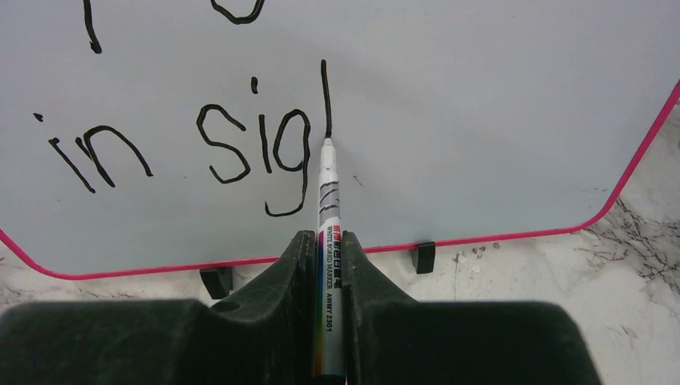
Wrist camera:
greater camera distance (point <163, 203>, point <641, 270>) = point <641, 270>
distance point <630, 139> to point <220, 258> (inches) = 11.1
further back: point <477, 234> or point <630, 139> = point <477, 234>
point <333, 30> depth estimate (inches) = 6.2
